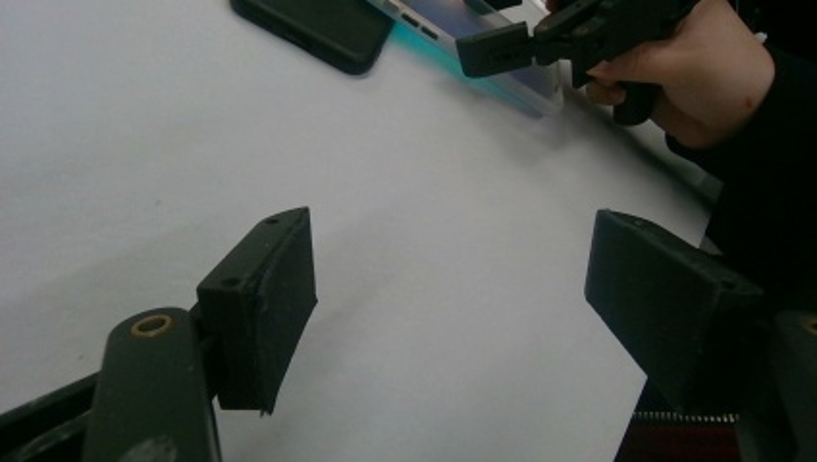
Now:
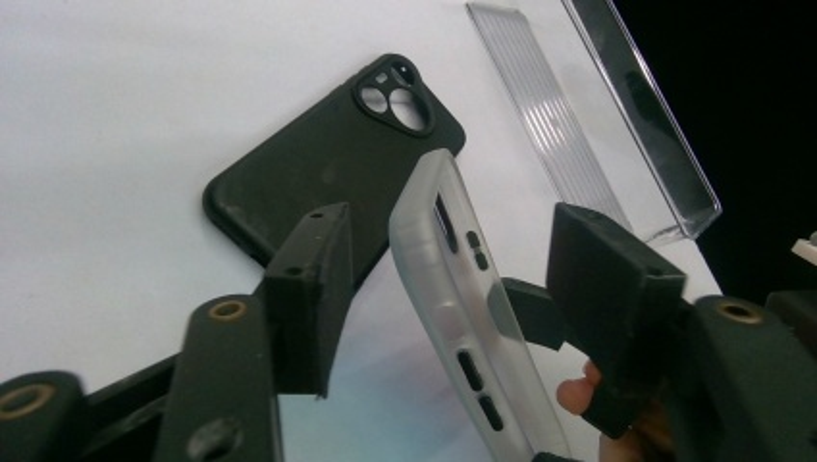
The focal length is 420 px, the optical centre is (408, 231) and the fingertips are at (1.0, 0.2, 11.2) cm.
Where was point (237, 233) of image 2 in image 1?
[264, 15]
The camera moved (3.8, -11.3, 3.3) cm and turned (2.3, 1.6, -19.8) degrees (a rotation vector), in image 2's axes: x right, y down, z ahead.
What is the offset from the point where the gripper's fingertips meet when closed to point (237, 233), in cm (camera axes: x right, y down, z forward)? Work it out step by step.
Match in image 1: (264, 15)
Lens distortion: small
Corrected for the turn = (264, 15) rotated by (-2.3, -1.6, 19.8) degrees = (332, -3)
Shift in y = -3 - 233 = -236 px
Pixels from centre = -3 - 231 = -234 px
Depth = (focal length * move down - pixels from centre * move ahead) / shift = (420 * (-11.3) - (-234) * 3.3) / (-236) = (-4746 - (-772.2)) / (-236) = -3973.8 / (-236) = 16.8 cm
Right of the camera = (x - centre x) * depth / focal length = (237 - 408) * 16.8 / 420 = -6.8 cm
Down from the camera = (y - centre y) * depth / focal length = (233 - 231) * 16.8 / 420 = 0.1 cm
Offset = (right, down, depth) - fingertips = (-6.8, 0.1, 16.8) - (1.0, 0.2, 11.2) = (-7.8, -0.1, 5.6) cm
Would closing now pinch that exact spot? no
